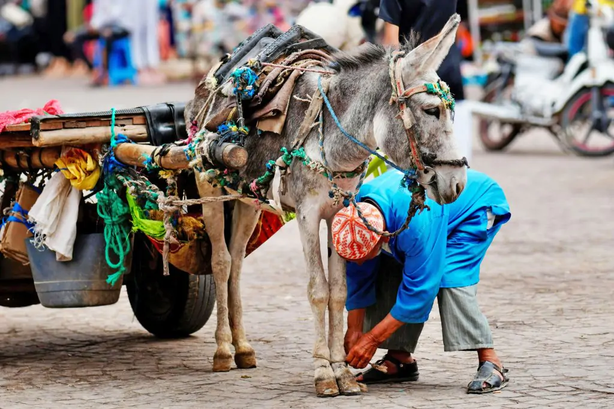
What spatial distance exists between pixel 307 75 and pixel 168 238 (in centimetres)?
116

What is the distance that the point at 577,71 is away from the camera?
90.8 ft

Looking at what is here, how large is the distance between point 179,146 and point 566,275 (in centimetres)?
553

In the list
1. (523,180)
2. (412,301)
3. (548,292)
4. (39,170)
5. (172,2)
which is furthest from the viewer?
(172,2)

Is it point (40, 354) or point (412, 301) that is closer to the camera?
point (412, 301)

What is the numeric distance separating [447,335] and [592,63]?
1787 centimetres

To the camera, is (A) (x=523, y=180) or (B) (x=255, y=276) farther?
(A) (x=523, y=180)

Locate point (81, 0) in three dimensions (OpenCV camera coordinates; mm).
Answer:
(-5541, -5010, 50906)

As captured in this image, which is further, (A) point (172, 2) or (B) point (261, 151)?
(A) point (172, 2)

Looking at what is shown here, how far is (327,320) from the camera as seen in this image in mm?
13187

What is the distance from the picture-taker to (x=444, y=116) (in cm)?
900

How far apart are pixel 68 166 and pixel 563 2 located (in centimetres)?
2292

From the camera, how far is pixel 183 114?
1159cm

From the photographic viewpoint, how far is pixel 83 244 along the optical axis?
36.2ft

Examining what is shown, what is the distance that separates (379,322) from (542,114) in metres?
18.3

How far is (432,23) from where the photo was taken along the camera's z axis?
13883 millimetres

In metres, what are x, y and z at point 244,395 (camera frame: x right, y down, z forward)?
(-0.31, 0.93, 10.07)

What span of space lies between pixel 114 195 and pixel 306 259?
1.53 meters

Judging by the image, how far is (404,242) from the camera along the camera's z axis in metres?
9.58

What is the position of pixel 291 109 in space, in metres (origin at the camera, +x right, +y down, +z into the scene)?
(-0.08, -0.46, 10.04)

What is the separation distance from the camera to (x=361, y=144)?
9.41 meters

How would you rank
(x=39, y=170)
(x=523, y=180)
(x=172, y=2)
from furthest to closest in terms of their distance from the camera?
(x=172, y=2)
(x=523, y=180)
(x=39, y=170)

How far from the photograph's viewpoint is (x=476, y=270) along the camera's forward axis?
32.8 ft
